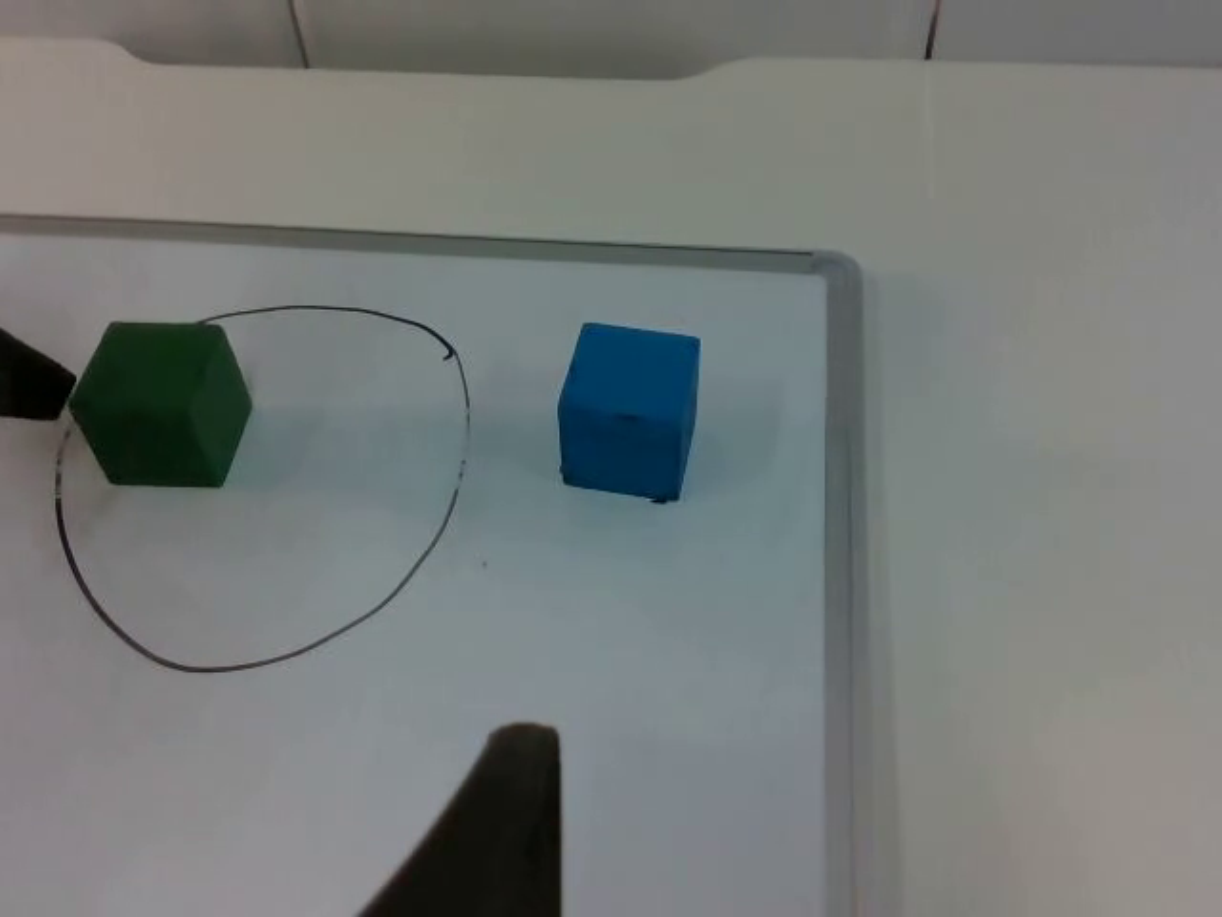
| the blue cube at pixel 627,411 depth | 0.445 meters. |
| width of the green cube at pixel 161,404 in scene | 0.076 meters. |
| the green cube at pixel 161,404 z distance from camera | 0.454 meters. |
